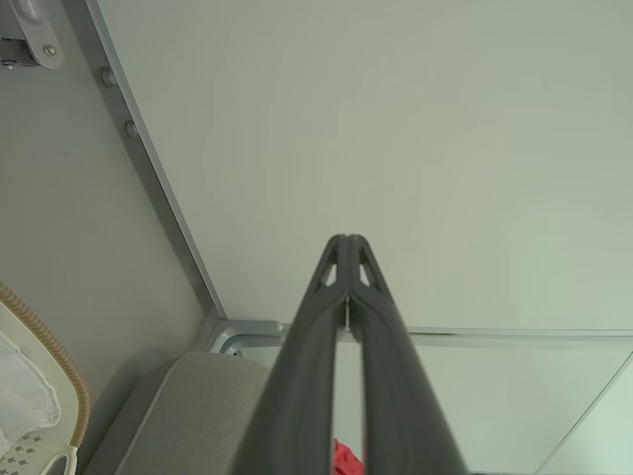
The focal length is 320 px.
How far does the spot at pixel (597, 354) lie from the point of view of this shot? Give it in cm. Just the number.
75.1
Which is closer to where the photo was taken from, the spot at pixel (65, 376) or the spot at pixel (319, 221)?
spot at pixel (65, 376)
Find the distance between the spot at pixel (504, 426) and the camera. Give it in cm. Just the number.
101.0
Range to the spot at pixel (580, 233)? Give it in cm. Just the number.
57.0
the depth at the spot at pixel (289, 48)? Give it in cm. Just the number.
48.9
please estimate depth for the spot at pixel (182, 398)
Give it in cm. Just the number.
62.2
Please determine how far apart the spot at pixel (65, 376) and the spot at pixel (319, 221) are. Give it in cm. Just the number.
46.3
